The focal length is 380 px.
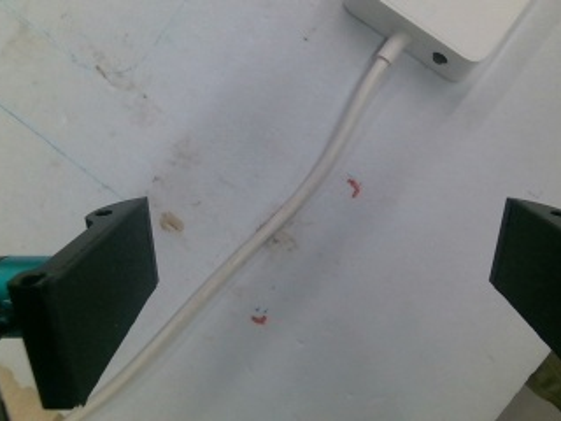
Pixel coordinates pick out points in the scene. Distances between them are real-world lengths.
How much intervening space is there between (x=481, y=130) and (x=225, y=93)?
152 mm

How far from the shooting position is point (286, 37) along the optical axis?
0.228 metres

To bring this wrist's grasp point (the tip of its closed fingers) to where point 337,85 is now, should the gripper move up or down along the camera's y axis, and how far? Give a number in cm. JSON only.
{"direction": "up", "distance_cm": 8.2}

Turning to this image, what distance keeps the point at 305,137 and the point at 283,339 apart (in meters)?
0.122

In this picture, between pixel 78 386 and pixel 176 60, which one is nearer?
pixel 78 386

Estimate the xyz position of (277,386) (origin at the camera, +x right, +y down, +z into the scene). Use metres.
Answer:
(-0.001, 0.106, 0.229)

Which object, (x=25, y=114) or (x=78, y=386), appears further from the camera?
(x=25, y=114)

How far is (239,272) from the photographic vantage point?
0.232m

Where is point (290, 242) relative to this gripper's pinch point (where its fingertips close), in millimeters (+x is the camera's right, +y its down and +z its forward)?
(-6, 12, 115)

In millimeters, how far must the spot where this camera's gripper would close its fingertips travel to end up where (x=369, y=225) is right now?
117

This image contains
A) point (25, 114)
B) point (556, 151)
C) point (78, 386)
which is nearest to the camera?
point (78, 386)

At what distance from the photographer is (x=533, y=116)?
212 mm

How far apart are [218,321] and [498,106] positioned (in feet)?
0.683

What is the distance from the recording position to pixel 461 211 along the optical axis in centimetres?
21.7

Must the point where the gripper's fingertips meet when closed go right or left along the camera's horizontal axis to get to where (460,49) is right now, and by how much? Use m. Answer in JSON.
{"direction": "right", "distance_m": 0.079}

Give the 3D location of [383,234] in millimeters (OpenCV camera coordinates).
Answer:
(60, 14, 222)

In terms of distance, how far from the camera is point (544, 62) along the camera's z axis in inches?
8.33

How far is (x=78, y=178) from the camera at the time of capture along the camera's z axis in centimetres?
24.3

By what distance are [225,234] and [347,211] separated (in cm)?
7.5

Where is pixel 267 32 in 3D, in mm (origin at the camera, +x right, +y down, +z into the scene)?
(-8, -107, 229)

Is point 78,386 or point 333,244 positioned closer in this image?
point 78,386

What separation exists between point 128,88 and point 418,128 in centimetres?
17.8

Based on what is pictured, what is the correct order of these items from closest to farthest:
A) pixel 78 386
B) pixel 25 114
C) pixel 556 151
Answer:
1. pixel 78 386
2. pixel 556 151
3. pixel 25 114

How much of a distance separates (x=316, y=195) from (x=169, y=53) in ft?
0.415

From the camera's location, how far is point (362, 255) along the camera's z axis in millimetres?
223

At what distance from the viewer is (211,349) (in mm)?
233

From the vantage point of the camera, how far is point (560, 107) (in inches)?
8.30
